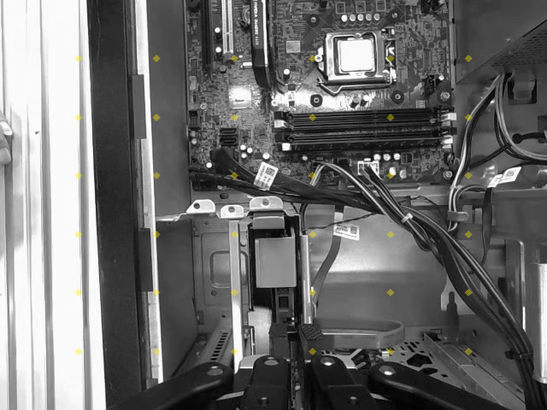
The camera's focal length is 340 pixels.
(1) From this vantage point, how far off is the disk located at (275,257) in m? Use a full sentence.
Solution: Relative to the camera, the disk located at (275,257) sits at a depth of 0.18 m.
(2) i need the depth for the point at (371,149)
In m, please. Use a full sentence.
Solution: The depth of the point at (371,149) is 0.31 m.
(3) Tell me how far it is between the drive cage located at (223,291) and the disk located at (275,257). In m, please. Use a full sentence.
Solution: A string stretched from the drive cage located at (223,291) to the disk located at (275,257) would measure 0.17 m.
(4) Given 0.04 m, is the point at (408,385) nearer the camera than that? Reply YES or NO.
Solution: NO
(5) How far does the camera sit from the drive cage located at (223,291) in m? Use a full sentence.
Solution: The drive cage located at (223,291) lies at roughly 0.34 m from the camera.
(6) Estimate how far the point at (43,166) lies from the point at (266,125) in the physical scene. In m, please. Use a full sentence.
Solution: The estimated distance from the point at (43,166) to the point at (266,125) is 0.24 m.
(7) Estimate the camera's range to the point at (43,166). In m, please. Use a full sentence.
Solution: The distance between the lens and the point at (43,166) is 0.35 m.
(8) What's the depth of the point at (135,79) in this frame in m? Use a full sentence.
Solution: Relative to the camera, the point at (135,79) sits at a depth of 0.17 m.
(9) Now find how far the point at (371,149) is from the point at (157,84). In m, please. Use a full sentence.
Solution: The actual distance between the point at (157,84) and the point at (371,149) is close to 0.19 m.
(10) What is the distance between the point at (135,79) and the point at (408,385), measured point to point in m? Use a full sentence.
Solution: The straight-line distance between the point at (135,79) and the point at (408,385) is 0.18 m.
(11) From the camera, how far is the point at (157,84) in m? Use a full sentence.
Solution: Judging by eye, the point at (157,84) is 0.23 m from the camera.
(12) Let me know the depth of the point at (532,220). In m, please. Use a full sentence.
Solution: The distance between the lens and the point at (532,220) is 0.22 m.
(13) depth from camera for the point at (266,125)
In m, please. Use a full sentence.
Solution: The range from the camera to the point at (266,125) is 0.32 m.
